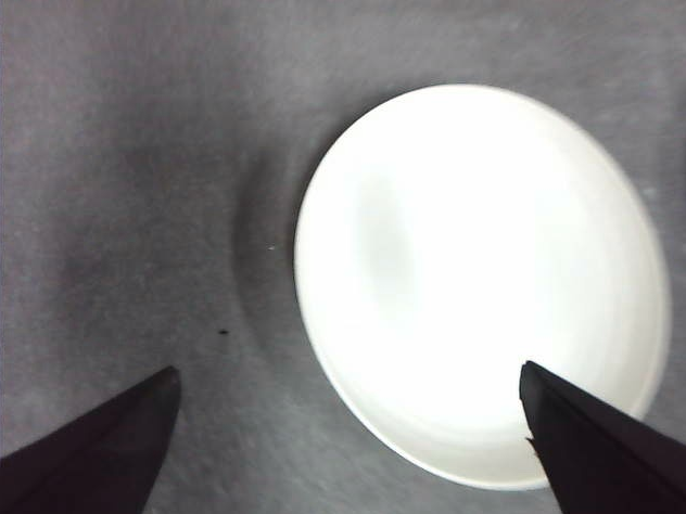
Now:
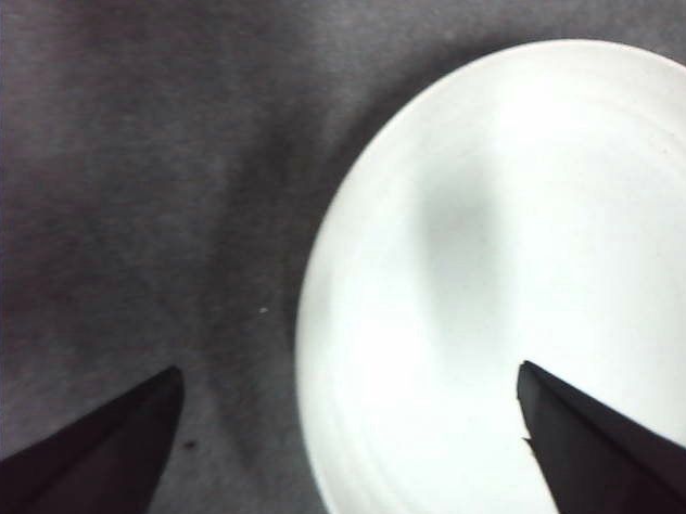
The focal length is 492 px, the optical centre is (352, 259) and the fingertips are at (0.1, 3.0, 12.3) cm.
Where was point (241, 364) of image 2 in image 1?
[257, 282]
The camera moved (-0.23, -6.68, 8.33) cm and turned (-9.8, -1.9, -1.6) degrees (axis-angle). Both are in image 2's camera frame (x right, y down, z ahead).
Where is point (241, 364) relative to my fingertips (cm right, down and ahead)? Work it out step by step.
In image 1: (257, 282)
Lens distortion: small
With the camera's turn undone = (257, 282) rotated by (9.8, 1.9, 1.6) degrees = (274, 195)
Shift in y = 195 - 364 = -169 px
Pixels from centre = 195 - 259 = -64 px
Depth = (focal length * move down - pixels from centre * move ahead) / shift = (492 * (-6.68) - (-64) * 8.33) / (-169) = (-3286.56 - (-533.12)) / (-169) = -2753.44 / (-169) = 16.3 cm
Right of the camera = (x - centre x) * depth / focal length = (241 - 352) * 16.3 / 492 = -3.7 cm
Down from the camera = (y - centre y) * depth / focal length = (364 - 259) * 16.3 / 492 = 3.5 cm
Offset = (right, down, depth) - fingertips = (-3.7, 3.5, 16.3) - (0.1, 3.0, 12.3) = (-3.8, 0.5, 4.0) cm
Between the fingers? no
